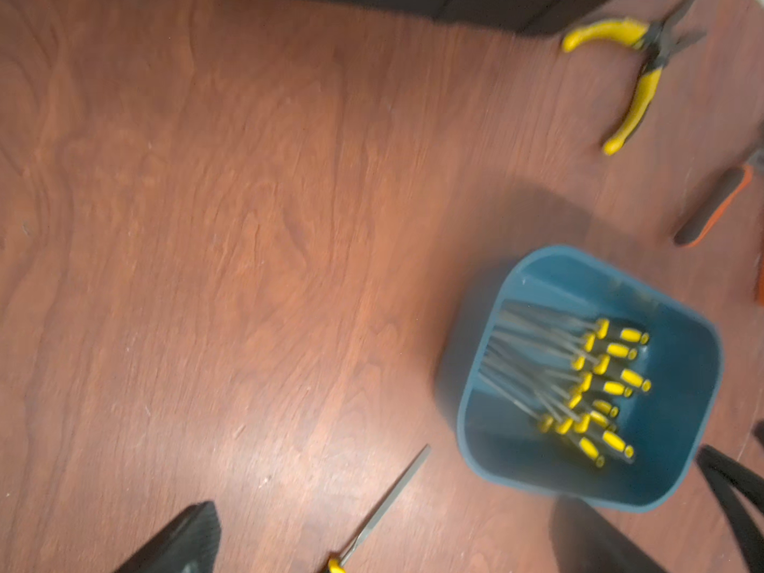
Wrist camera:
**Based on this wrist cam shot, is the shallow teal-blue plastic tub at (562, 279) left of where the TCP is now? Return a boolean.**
False

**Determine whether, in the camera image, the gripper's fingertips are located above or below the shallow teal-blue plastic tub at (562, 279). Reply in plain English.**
In the camera image, the gripper's fingertips are below the shallow teal-blue plastic tub at (562, 279).

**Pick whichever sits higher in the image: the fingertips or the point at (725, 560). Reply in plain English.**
In the image, the fingertips appear higher than the point at (725, 560).

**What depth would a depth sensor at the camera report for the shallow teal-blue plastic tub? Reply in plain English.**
Looks like 0.317 m.

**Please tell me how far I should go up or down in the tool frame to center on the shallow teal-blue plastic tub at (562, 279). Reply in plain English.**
You'd move 0.034 m down.

